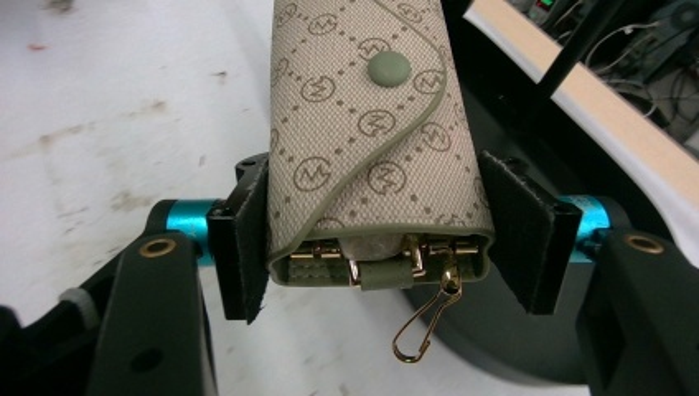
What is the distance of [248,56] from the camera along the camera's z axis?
279 millimetres

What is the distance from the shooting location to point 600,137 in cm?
28.1

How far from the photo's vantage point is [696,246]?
0.228 metres

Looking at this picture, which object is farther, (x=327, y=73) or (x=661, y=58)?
(x=661, y=58)

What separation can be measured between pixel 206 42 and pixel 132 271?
0.269 m

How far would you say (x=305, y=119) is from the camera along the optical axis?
0.302 ft

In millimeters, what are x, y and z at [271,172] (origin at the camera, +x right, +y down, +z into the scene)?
(-20, -6, 92)

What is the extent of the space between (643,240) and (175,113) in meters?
0.255

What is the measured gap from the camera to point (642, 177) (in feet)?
0.846

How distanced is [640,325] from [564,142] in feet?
0.718

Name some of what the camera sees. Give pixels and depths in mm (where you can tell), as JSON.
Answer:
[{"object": "gold clip", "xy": [424, 324]}, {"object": "beige patterned pouch", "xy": [375, 124], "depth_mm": 90}]

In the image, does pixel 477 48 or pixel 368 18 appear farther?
pixel 477 48

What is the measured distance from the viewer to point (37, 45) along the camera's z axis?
0.865 ft

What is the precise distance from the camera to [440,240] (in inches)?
3.65

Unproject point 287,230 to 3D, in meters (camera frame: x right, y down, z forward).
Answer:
(-0.015, 0.008, 0.085)

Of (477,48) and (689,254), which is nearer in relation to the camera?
(689,254)

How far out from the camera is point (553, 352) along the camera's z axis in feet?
0.590

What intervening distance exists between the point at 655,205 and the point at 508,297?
0.331 ft
